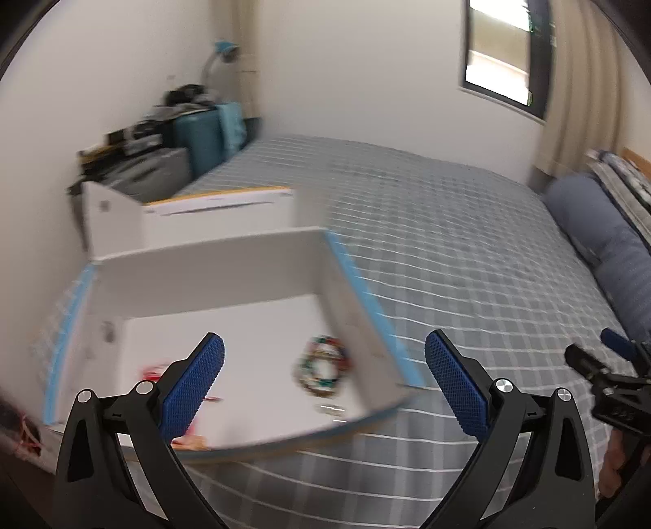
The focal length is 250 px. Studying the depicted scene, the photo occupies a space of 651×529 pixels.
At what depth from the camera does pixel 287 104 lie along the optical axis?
1040mm

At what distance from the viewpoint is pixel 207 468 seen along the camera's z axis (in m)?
0.179

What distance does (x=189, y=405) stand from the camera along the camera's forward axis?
73 millimetres

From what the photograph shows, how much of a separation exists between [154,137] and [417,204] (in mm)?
934

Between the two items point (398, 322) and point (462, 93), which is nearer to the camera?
point (398, 322)

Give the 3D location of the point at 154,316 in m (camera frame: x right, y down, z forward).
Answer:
(-0.263, 0.076, 0.318)

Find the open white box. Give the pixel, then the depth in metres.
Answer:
(212,269), 0.304 metres

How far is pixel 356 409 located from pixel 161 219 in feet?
1.655

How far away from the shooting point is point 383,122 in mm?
1004

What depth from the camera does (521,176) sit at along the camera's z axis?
0.934 m

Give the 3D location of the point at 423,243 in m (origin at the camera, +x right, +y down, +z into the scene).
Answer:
(0.234, -0.057, 0.554)

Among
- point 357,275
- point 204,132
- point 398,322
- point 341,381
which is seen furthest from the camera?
point 204,132

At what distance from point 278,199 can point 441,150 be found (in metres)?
0.913

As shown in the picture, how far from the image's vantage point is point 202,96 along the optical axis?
2.580ft

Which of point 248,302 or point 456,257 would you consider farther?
point 456,257

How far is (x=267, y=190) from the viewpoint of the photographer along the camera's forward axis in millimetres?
516

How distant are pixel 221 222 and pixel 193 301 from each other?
0.712 ft

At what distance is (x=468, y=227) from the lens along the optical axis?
2.107ft
